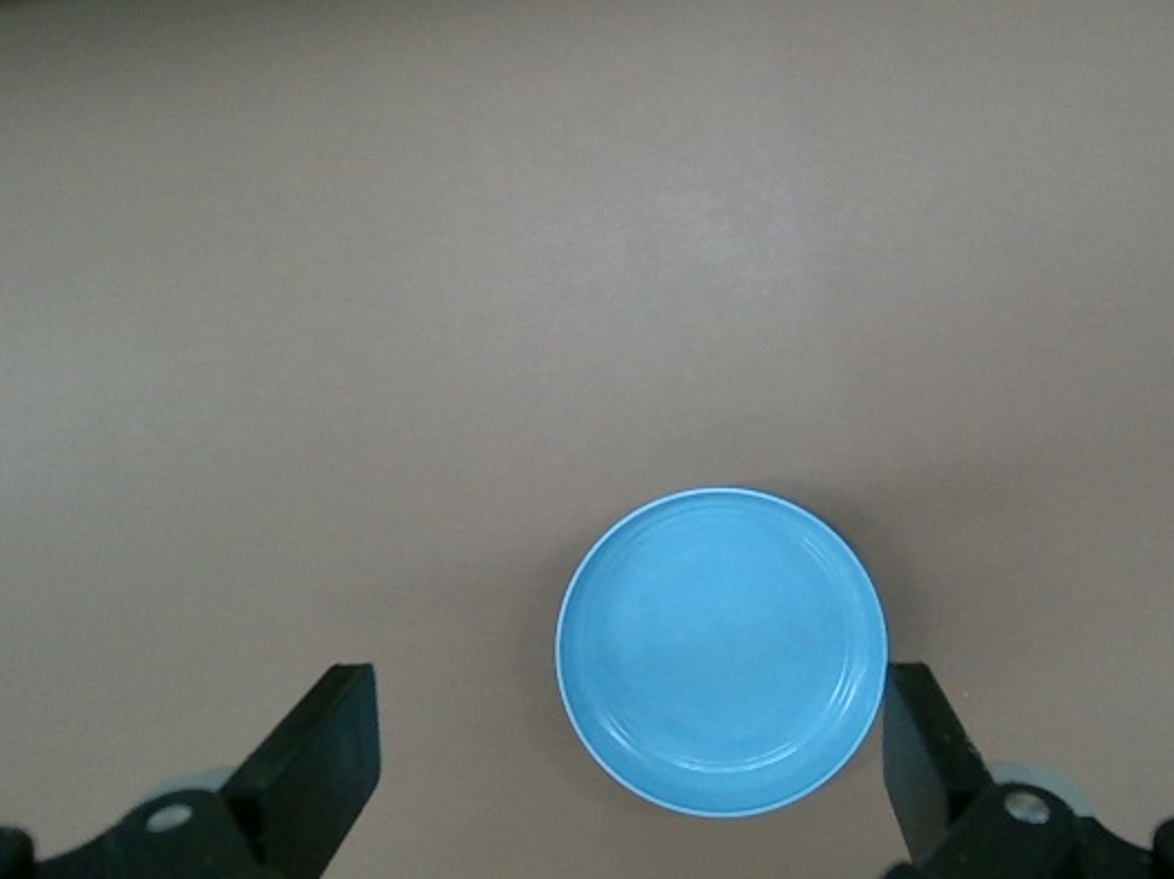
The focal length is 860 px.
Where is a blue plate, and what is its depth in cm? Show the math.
Location: (722, 640)
Opposite edges: (604, 536), (838, 769)
Apparent size = sqrt((838 - 604)**2 + (769 - 536)**2) = 330 px
Physical size ~ 19.6 cm
Distance from the camera = focal length * physical size / apparent size = 860 * 19.6 / 330 = 51.1 cm
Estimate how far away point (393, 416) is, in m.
0.54
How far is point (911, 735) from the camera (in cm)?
13.0
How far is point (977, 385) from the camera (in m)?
0.53
